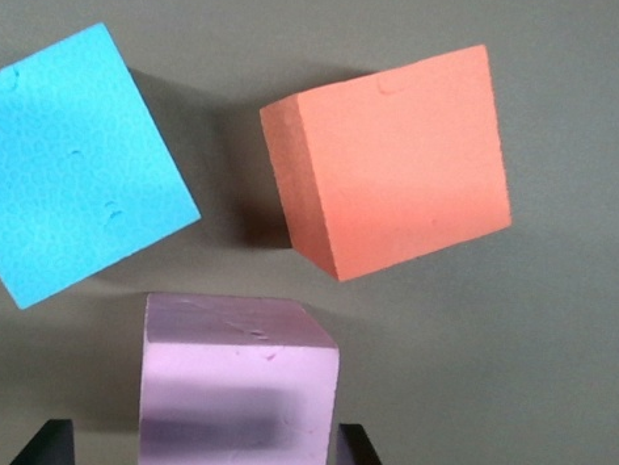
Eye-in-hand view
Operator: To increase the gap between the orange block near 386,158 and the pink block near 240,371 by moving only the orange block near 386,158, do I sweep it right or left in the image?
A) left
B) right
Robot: B
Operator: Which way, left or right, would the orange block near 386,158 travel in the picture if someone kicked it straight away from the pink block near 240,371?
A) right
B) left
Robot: A
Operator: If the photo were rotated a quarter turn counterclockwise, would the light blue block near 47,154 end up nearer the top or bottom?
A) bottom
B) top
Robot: A
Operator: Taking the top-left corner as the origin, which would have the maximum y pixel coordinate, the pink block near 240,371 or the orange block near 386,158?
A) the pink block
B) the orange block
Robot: A
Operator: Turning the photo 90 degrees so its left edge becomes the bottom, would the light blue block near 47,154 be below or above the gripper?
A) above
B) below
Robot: B
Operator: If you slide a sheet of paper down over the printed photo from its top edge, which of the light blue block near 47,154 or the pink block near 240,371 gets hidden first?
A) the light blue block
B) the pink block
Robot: A
